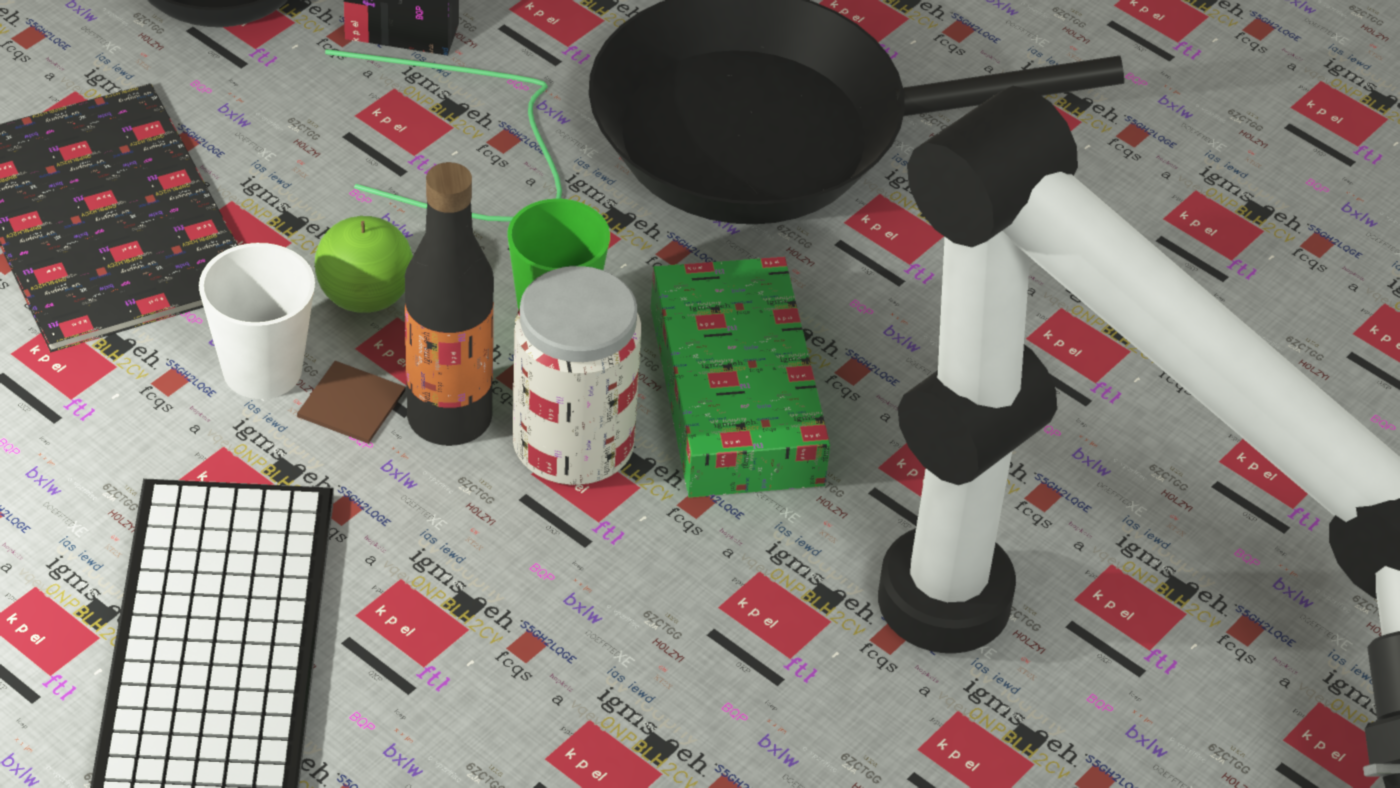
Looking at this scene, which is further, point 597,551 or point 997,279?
point 597,551

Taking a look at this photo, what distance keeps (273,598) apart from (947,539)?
44.7 centimetres

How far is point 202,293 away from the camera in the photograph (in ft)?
7.539

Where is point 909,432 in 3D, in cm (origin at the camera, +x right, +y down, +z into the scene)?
(13.3, 2.4, 211.7)

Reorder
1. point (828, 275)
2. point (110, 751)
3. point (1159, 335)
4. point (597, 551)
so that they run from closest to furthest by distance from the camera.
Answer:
1. point (1159, 335)
2. point (110, 751)
3. point (597, 551)
4. point (828, 275)

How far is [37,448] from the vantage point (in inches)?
91.01

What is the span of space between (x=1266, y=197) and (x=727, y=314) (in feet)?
1.500

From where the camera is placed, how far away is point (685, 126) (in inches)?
100.73

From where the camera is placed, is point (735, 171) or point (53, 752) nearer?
point (53, 752)

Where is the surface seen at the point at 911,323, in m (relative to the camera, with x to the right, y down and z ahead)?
(0.154, -0.051, 2.437)

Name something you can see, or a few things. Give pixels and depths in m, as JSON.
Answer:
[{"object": "tile", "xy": [351, 402], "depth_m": 2.350}]

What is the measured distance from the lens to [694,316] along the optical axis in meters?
2.368

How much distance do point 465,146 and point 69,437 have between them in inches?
15.84

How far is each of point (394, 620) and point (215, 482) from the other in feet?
0.542

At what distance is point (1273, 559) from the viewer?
230.4 cm

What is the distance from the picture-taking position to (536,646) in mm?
2219

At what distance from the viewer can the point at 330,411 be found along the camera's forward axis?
2343 millimetres

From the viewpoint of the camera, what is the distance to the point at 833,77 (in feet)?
8.533
